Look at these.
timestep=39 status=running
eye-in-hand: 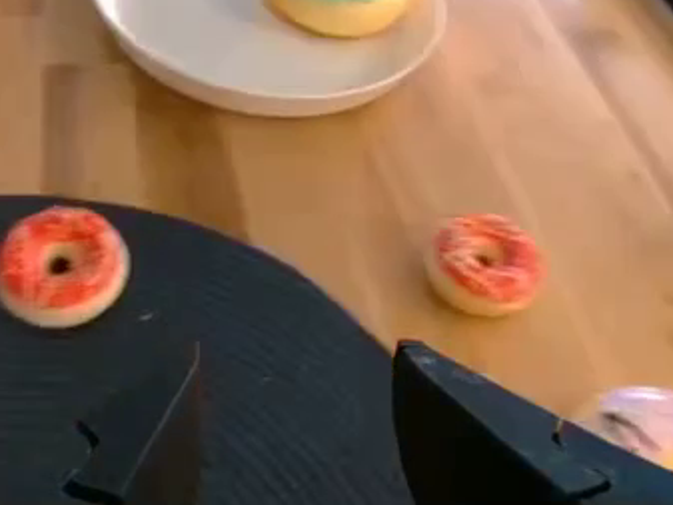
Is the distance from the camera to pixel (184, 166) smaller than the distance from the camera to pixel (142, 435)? nope
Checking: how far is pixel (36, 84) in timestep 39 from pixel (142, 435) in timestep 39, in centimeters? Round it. A string stretched from pixel (36, 84) in timestep 39 to pixel (142, 435) in timestep 39 would measure 28 cm.
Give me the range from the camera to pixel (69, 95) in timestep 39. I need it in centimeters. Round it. From where the picture was taken, pixel (69, 95) in timestep 39 is about 30 cm away.
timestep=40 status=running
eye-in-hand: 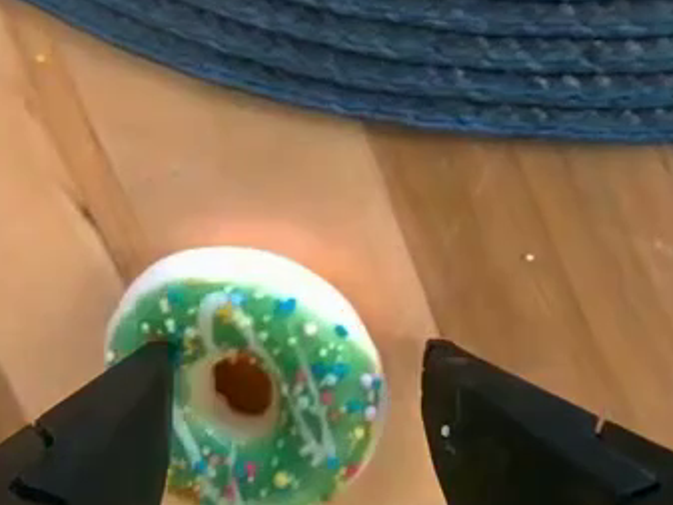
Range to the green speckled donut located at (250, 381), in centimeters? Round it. Looking through the camera, the green speckled donut located at (250, 381) is about 11 cm away.
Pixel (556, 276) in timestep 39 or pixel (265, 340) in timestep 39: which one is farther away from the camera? From the camera's viewpoint, the farther of pixel (556, 276) in timestep 39 and pixel (265, 340) in timestep 39 is pixel (556, 276) in timestep 39.
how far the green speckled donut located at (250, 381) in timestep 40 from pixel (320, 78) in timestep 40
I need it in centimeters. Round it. As the crow flies, the green speckled donut located at (250, 381) in timestep 40 to pixel (320, 78) in timestep 40 is 5 cm.
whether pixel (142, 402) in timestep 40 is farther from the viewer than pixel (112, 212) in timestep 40 nope
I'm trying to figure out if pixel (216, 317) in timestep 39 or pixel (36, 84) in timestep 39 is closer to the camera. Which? In the comparison between pixel (216, 317) in timestep 39 and pixel (36, 84) in timestep 39, the closer to the camera is pixel (216, 317) in timestep 39.
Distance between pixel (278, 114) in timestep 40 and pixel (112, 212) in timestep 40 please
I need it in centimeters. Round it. The real-world distance between pixel (278, 114) in timestep 40 and pixel (112, 212) in timestep 40 is approximately 3 cm.
